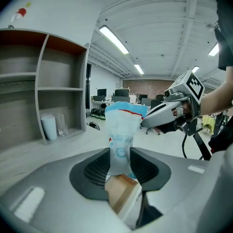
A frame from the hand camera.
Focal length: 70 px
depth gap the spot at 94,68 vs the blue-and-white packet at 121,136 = 3.06 m
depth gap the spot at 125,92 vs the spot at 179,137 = 0.90 m
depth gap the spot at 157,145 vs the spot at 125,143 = 1.26 m
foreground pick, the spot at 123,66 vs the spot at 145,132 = The spot at 145,132
